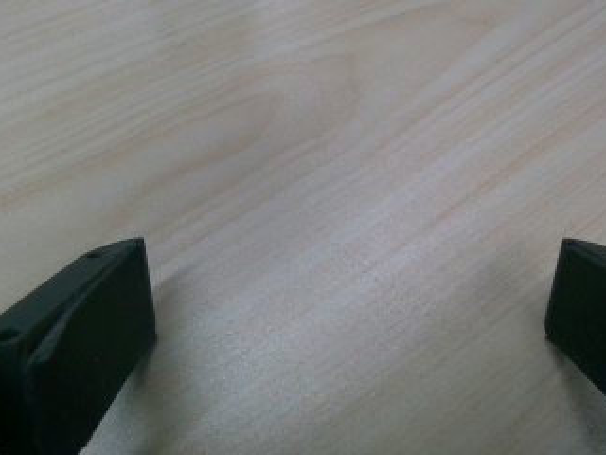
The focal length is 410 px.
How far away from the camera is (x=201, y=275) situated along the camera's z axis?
10.7cm

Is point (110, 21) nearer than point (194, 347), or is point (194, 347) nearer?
point (194, 347)

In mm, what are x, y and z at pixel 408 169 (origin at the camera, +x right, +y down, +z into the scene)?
(31, -17, 121)

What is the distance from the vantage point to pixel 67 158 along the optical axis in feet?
0.408

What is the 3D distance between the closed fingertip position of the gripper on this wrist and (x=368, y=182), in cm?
2.3

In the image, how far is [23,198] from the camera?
4.66 inches

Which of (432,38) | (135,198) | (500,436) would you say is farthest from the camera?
(432,38)

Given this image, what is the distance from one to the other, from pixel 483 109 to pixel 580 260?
69mm

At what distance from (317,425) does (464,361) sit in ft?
0.125

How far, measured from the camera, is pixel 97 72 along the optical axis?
139 mm

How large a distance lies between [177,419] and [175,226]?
0.049m

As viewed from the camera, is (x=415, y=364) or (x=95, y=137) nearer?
(x=415, y=364)

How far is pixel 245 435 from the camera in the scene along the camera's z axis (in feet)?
0.301

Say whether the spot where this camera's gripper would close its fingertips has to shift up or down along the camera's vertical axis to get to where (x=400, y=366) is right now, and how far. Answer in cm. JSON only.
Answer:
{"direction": "down", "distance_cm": 2.6}

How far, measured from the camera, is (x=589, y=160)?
0.402 feet

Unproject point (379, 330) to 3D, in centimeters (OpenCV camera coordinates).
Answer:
(1.9, 2.5, 10.1)

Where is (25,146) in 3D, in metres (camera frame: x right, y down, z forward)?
(-0.085, -0.025, 0.126)

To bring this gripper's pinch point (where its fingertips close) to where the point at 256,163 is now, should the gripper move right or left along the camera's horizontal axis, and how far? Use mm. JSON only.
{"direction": "left", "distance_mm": 24}

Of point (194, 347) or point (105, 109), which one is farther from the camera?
point (105, 109)

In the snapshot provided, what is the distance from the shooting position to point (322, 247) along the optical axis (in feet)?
0.362

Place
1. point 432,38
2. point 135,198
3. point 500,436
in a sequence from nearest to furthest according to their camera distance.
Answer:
point 500,436 → point 135,198 → point 432,38

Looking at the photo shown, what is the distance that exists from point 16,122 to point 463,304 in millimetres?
144

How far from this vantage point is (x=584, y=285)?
78 mm

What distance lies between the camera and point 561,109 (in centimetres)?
13.0

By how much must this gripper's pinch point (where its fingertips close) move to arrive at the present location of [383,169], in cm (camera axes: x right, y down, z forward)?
(1.3, -2.5, 0.8)

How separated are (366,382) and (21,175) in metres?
0.114

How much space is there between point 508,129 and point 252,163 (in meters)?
0.080
